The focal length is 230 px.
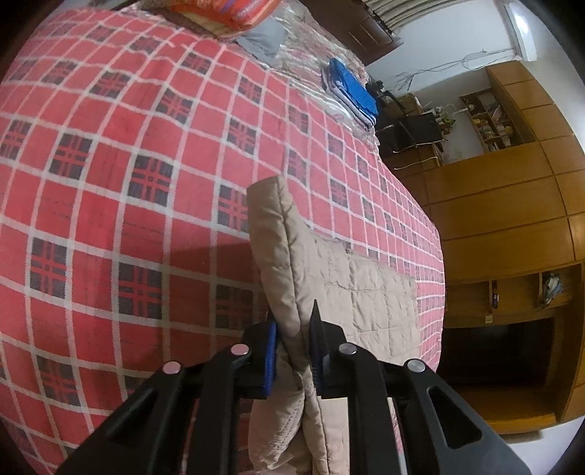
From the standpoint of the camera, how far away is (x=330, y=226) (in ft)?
0.997

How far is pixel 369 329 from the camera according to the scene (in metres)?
0.274

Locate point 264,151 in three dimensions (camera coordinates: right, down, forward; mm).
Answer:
(-35, -114, 247)

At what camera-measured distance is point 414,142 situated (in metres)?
1.613

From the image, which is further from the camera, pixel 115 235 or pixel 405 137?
pixel 405 137

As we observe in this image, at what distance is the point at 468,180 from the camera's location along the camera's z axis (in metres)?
1.350

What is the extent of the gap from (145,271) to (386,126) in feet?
6.471

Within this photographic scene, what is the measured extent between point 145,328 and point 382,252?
15.30 inches

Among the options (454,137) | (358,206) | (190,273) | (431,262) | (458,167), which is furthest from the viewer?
(454,137)

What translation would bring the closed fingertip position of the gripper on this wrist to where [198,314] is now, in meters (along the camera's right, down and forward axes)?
(-0.080, 0.022, 0.040)

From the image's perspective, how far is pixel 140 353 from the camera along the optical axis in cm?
13.0

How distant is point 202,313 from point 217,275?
0.120 ft

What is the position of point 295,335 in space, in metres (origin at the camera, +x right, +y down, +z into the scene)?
(0.001, 0.042, 0.101)

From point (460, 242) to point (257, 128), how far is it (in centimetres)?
174.4

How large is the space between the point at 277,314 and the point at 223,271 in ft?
0.344

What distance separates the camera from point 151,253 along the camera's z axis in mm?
153

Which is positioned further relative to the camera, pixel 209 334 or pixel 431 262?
pixel 431 262

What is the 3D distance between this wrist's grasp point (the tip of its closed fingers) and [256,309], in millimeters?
88

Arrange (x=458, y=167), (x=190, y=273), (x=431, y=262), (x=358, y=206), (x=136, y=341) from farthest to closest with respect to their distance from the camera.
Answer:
1. (x=458, y=167)
2. (x=431, y=262)
3. (x=358, y=206)
4. (x=190, y=273)
5. (x=136, y=341)

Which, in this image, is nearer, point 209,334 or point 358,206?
point 209,334

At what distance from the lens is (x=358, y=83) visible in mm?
1090

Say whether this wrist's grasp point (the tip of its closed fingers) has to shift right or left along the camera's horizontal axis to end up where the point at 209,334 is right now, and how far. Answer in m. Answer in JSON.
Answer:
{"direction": "left", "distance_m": 0.072}

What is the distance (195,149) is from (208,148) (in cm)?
1.5

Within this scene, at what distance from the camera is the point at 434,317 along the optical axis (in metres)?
0.646

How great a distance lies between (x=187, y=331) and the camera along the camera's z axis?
0.161 m

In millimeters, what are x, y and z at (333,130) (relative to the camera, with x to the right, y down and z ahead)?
(70, -208, 359)

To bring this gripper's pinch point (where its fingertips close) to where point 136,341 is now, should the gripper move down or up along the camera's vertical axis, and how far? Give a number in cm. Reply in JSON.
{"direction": "down", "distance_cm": 3.8}
